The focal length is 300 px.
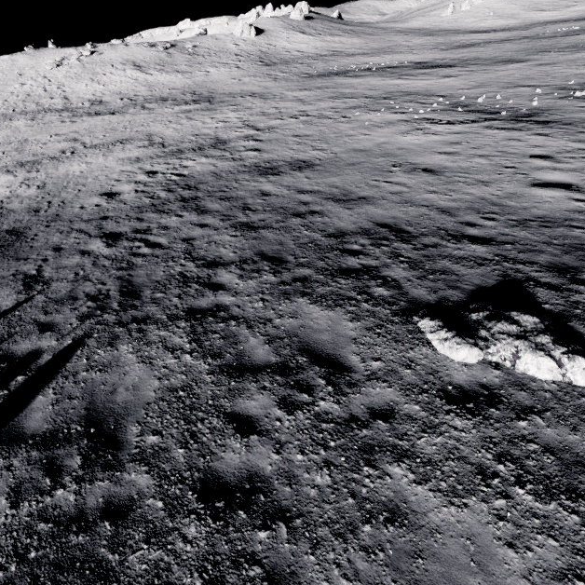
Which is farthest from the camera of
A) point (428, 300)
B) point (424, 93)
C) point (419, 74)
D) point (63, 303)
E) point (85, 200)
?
point (419, 74)

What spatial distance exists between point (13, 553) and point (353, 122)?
78.4ft

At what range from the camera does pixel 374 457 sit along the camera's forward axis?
4.40 metres

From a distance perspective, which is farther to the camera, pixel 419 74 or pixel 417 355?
pixel 419 74

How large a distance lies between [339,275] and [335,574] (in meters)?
6.01

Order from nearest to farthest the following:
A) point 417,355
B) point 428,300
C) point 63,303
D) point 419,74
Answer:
1. point 417,355
2. point 428,300
3. point 63,303
4. point 419,74

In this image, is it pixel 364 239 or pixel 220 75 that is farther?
pixel 220 75

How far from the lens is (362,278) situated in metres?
7.89

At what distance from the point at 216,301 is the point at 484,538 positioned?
6.46m

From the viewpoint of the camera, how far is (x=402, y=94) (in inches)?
1004

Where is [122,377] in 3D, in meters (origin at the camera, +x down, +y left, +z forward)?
(1.70, 3.38, 5.91)

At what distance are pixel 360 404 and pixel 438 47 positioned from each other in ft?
199

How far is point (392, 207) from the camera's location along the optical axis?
11.1 m

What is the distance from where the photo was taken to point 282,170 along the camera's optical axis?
1540 cm

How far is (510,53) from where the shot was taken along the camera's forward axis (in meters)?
36.1

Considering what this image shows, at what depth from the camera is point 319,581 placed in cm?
339

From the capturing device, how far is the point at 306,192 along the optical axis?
42.3 feet

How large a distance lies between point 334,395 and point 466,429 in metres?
2.06

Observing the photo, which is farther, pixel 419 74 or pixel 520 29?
pixel 520 29

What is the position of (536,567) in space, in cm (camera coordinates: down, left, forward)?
(309, -273, 332)

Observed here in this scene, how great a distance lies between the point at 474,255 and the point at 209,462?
322 inches

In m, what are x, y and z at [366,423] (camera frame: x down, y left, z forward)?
(2.13, -1.20, 4.83)

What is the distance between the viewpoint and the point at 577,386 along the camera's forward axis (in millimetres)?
4982
